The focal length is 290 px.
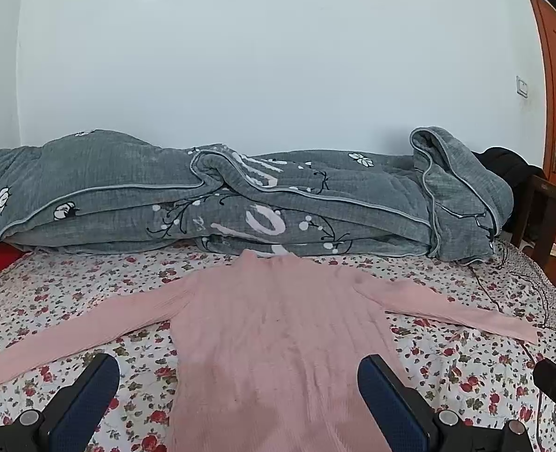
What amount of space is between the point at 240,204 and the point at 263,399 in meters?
0.468

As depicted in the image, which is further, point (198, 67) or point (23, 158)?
point (198, 67)

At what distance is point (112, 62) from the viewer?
790mm

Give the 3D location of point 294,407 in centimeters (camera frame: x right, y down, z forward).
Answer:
(2.6, 21.4, 29.5)

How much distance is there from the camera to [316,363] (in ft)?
1.197

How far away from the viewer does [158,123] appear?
89.3 centimetres

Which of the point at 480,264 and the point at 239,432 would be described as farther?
the point at 480,264

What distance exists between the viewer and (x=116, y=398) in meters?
0.280

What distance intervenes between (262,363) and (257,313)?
12.2 cm

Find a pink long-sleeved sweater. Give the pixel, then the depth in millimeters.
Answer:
[271,352], 382 millimeters

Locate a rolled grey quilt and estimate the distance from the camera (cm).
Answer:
[225, 202], 67.6 cm

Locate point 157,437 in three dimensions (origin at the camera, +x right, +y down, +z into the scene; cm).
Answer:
(-13.4, 24.1, 24.4)

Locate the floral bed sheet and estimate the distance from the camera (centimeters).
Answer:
(66, 305), 45.3 centimeters

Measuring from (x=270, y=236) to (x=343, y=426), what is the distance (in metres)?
0.473

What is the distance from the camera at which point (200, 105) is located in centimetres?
89.0

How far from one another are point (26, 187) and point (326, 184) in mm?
817

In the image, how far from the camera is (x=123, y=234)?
25.42 inches

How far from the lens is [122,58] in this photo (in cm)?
79.0

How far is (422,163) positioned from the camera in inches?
30.56

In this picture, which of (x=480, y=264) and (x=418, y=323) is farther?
(x=480, y=264)
